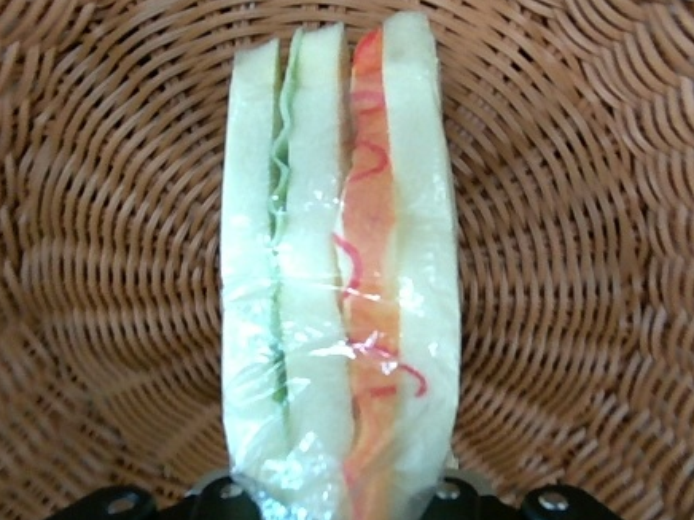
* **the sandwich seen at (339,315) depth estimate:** 11.8 centimetres.
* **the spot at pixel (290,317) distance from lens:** 12.0 centimetres.
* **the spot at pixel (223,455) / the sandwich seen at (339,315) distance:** 15.2 centimetres.
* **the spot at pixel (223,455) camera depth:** 24.6 centimetres.
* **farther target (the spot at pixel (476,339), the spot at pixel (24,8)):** The spot at pixel (476,339).
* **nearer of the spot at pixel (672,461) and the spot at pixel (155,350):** The spot at pixel (672,461).
